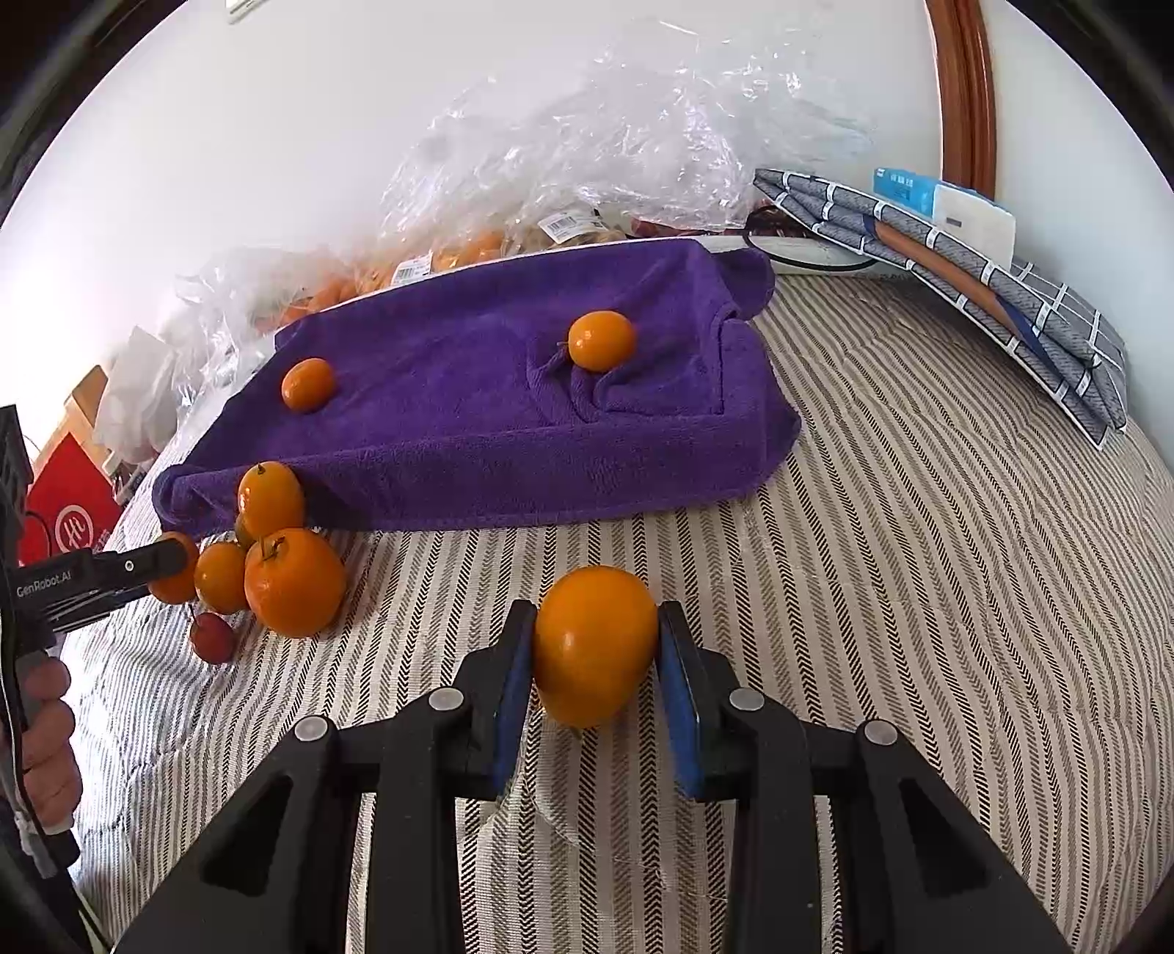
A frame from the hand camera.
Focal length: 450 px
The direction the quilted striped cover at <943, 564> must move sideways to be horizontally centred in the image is left.
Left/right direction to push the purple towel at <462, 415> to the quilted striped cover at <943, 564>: right.
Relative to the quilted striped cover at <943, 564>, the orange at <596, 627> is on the left in the image.
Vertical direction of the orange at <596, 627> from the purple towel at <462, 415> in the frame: down
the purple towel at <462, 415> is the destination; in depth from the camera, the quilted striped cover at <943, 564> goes farther
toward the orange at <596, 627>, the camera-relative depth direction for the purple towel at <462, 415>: closer
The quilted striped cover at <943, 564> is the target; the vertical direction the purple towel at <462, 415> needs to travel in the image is down.
